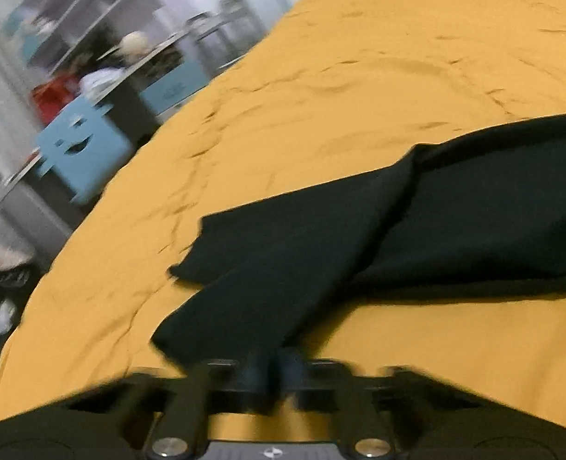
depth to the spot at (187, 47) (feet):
5
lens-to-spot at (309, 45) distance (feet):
2
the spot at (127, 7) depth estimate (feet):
5
